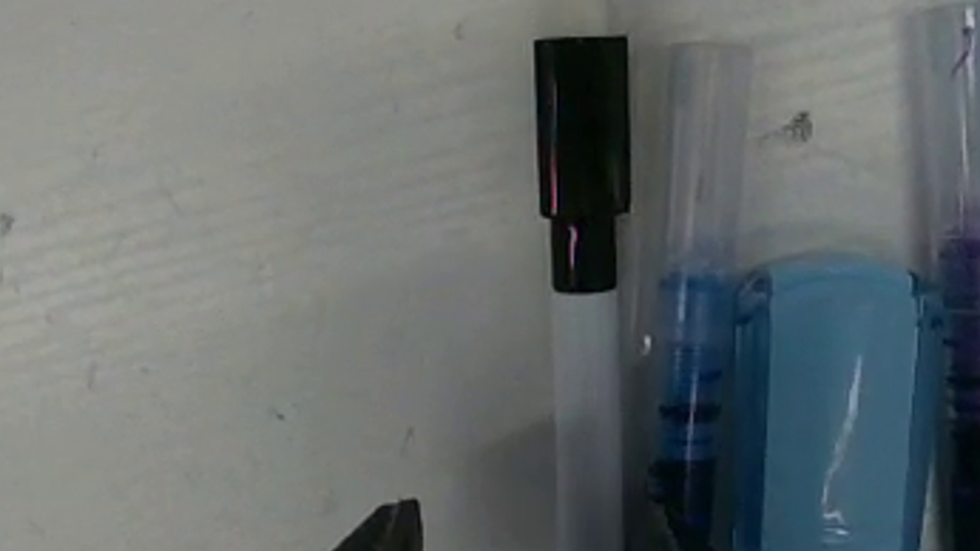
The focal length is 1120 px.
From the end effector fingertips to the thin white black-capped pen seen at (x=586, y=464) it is 11 millimeters.
